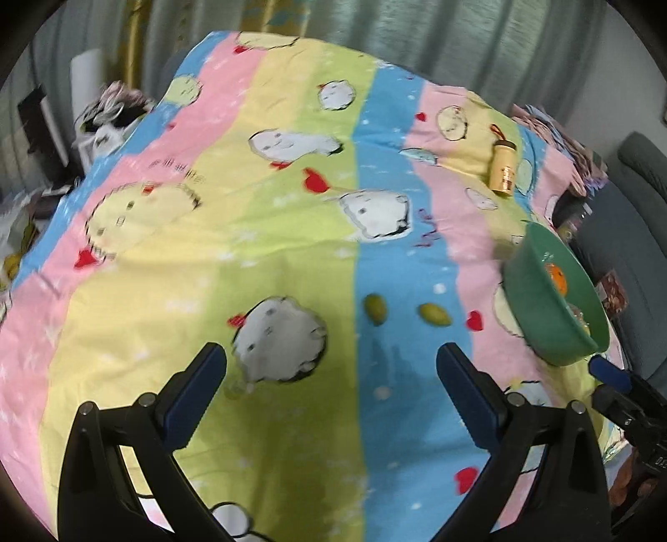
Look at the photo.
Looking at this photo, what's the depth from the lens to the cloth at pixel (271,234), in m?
0.245 meters
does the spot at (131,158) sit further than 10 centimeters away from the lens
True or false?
true
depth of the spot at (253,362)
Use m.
0.163 meters
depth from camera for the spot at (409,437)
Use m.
0.151 meters
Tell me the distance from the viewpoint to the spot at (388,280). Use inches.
9.7 inches
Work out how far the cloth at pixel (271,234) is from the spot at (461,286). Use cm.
21.4 centimeters
